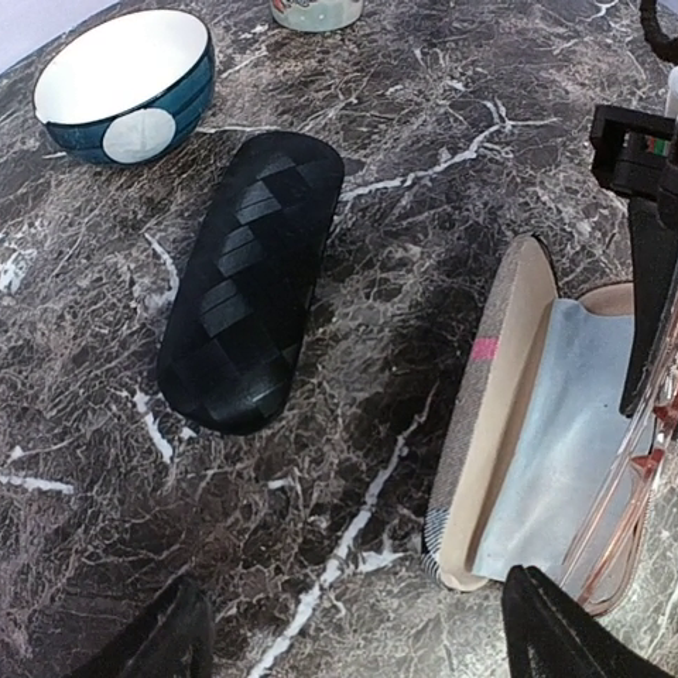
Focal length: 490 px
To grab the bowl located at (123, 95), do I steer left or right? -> left
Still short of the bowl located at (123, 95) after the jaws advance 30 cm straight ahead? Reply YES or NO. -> NO.
